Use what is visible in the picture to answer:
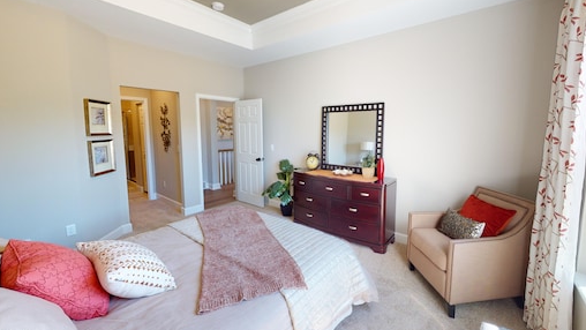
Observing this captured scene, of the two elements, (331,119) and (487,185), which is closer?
(487,185)

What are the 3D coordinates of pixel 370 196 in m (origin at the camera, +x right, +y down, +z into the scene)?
(0.91, 0.35, 2.71)

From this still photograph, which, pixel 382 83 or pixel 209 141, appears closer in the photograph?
pixel 382 83

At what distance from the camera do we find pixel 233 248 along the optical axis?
1.76m

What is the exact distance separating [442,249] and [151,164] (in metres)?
5.21

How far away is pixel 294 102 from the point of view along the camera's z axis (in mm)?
3885

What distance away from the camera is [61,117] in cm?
265

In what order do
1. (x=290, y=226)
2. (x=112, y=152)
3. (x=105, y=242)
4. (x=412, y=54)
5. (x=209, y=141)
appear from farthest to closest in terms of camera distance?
(x=209, y=141)
(x=112, y=152)
(x=412, y=54)
(x=290, y=226)
(x=105, y=242)

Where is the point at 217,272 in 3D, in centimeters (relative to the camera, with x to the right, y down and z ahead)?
(-42, 61, 147)

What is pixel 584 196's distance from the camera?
4.44 feet

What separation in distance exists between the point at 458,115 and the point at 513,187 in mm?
863

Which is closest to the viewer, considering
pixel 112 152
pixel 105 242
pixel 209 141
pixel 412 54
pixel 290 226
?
pixel 105 242

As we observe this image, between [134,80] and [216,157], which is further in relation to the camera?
[216,157]

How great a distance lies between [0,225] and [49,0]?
2082 millimetres

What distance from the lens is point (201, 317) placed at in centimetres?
116

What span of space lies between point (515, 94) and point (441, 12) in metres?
1.08

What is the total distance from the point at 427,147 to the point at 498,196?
84 centimetres

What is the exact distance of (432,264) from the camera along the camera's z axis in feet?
6.50

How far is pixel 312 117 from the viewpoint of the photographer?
3.71 metres

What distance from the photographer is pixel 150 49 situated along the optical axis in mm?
3511

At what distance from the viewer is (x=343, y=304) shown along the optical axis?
165cm

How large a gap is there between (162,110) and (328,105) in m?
3.17

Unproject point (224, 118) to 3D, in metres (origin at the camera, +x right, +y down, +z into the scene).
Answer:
(-1.64, -1.19, 6.07)
